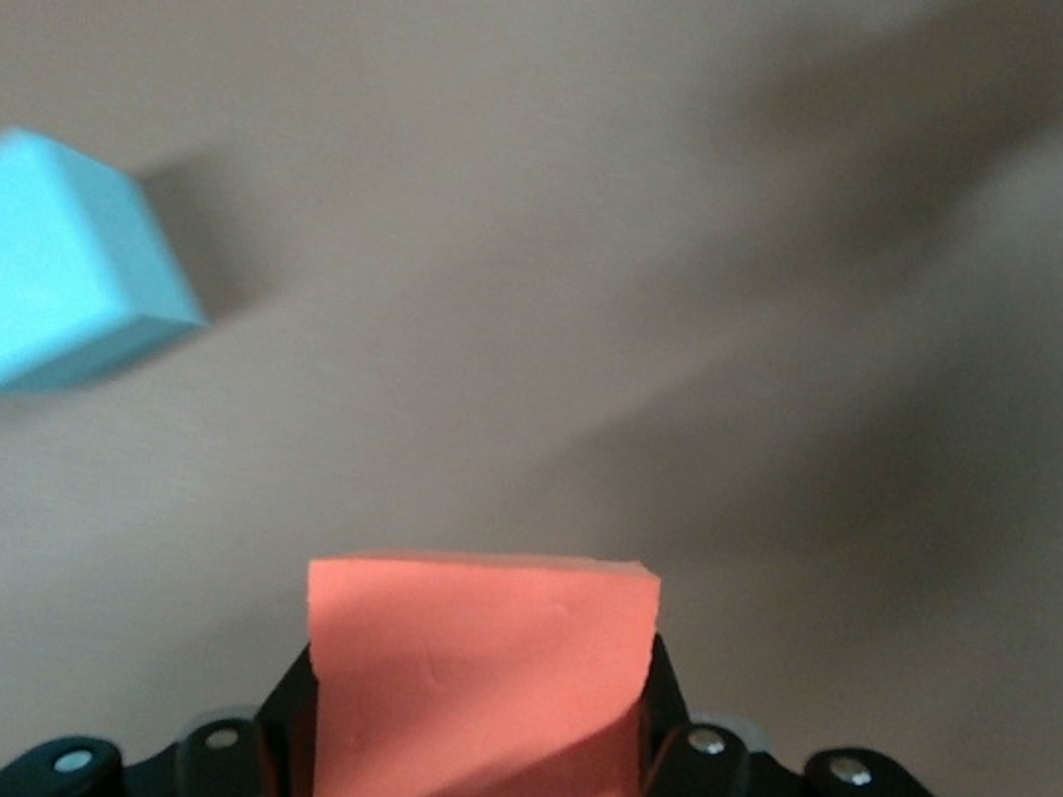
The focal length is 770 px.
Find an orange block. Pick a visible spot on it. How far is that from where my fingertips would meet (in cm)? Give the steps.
Where the fingertips would meet: at (486, 692), depth ≈ 16.4 cm
Orange block: at (482, 679), depth ≈ 12.9 cm
Ahead = object depth - fingertip depth = 12.9 - 16.4 = -3.5 cm
Right of the fingertips ≈ 0.1 cm
Down from the fingertips ≈ -1.6 cm
Straight-line distance = √(ahead² + right² + down²) = √((-3.5)² + 0.1² + (-1.6)²) = 3.8 cm
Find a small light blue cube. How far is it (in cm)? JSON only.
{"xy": [40, 277], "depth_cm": 23.2}
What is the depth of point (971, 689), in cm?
30.8
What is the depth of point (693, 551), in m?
0.30
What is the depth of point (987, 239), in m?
0.30
